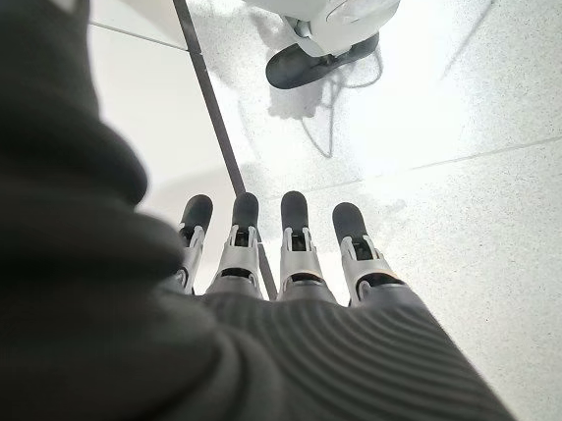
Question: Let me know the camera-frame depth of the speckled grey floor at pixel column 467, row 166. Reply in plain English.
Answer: Depth: 53.5 cm.

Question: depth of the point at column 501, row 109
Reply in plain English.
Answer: It's roughly 49.8 cm from the lens.

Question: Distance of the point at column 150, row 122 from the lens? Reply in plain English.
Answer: Approximately 34.6 cm.

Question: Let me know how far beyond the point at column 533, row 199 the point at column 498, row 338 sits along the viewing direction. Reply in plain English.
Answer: That's about 8.2 cm.

